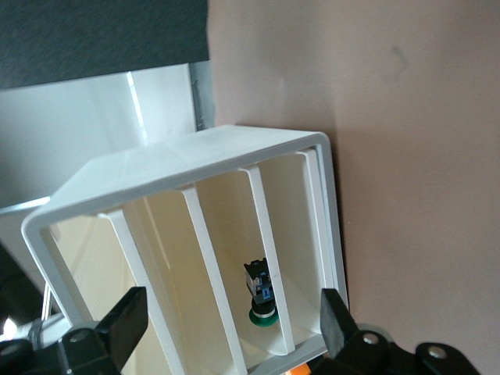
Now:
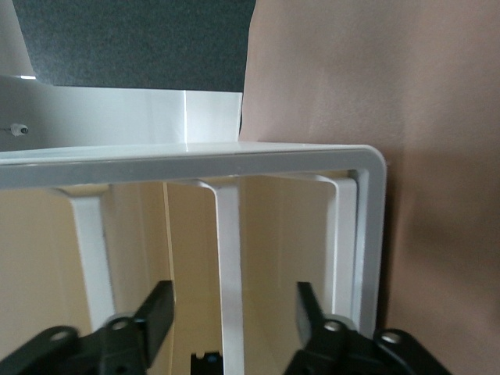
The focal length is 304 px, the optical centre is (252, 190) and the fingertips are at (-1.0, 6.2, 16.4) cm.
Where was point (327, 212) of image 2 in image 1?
[303, 169]
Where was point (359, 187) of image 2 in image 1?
[318, 153]
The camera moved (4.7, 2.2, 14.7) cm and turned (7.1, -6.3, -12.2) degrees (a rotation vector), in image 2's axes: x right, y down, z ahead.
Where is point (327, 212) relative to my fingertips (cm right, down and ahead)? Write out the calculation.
Same point in image 1: (303, 169)
Lens distortion: small
With the camera's turn undone = (303, 169) rotated by (-7.1, 6.3, 12.2) degrees = (337, 222)
Shift in x = 337 - 327 = 10 px
Pixels from centre = 337 - 252 = 85 px
Depth = (focal length * move right - pixels from centre * move ahead) / shift = (304 * 4.7 - 85 * 14.7) / 10 = (1428.8 - 1249.5) / 10 = 179.3 / 10 = 17.9 cm
Right of the camera = (x - centre x) * depth / focal length = (327 - 252) * 17.9 / 304 = 4.4 cm
Down from the camera = (y - centre y) * depth / focal length = (212 - 190) * 17.9 / 304 = 1.3 cm
Offset = (right, down, depth) - fingertips = (4.4, 1.3, 17.9) - (-1.0, 6.2, 16.4) = (5.4, -4.9, 1.5) cm
If I closed now, would that point be between the fingertips? no
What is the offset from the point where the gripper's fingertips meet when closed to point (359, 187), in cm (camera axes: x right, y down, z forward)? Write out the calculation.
Same point in image 1: (318, 153)
Lens distortion: small
With the camera's turn undone = (318, 153) rotated by (-7.1, 6.3, 12.2) degrees = (356, 209)
Shift in y = 209 - 187 = 22 px
Pixels from centre = 209 - 190 = 19 px
Depth = (focal length * move down - pixels from centre * move ahead) / shift = (304 * 2.2 - 19 * 14.7) / 22 = (668.8 - 279.3) / 22 = 389.5 / 22 = 17.7 cm
Right of the camera = (x - centre x) * depth / focal length = (359 - 252) * 17.7 / 304 = 6.2 cm
Down from the camera = (y - centre y) * depth / focal length = (187 - 190) * 17.7 / 304 = -0.2 cm
Offset = (right, down, depth) - fingertips = (6.2, -0.2, 17.7) - (-1.0, 6.2, 16.4) = (7.2, -6.4, 1.3) cm
If I closed now, would that point be between the fingertips? no
